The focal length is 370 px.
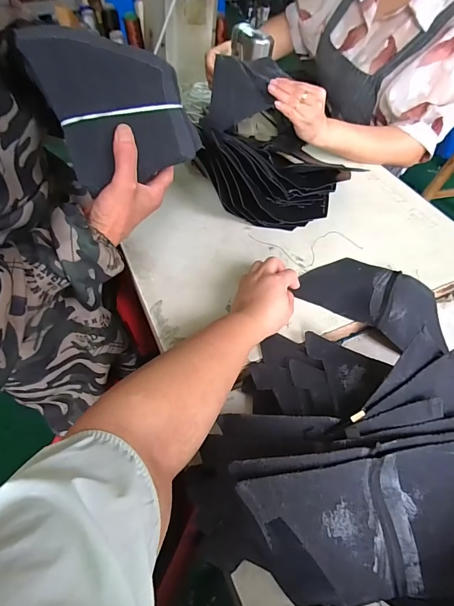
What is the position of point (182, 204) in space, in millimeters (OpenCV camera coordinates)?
(-83, -182, 677)

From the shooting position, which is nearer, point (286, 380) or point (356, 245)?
point (286, 380)

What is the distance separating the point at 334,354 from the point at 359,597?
0.235m

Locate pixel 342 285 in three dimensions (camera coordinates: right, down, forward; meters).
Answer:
(0.170, -0.025, 0.539)

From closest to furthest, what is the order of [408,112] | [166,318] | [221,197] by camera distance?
[166,318] → [221,197] → [408,112]

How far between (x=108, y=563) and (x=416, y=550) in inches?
11.03

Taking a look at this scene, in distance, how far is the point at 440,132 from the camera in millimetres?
726

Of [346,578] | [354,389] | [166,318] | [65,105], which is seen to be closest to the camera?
[346,578]

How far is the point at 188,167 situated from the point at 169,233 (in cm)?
20.8

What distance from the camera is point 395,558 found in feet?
1.056

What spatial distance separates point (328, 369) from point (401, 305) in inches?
6.38

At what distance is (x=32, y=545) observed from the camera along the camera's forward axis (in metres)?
0.183

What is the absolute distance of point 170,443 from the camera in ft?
0.987

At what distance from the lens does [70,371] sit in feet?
1.995

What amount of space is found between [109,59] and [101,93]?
0.029 meters

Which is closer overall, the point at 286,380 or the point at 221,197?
the point at 286,380

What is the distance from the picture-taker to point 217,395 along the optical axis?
14.00 inches

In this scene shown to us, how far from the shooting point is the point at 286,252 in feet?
1.936

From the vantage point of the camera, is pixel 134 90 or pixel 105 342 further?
pixel 105 342

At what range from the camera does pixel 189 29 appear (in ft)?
2.969

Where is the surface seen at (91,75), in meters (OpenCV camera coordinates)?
(-0.128, -0.215, 0.347)

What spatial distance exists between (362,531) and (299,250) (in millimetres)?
397

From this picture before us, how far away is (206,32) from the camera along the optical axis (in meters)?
0.924
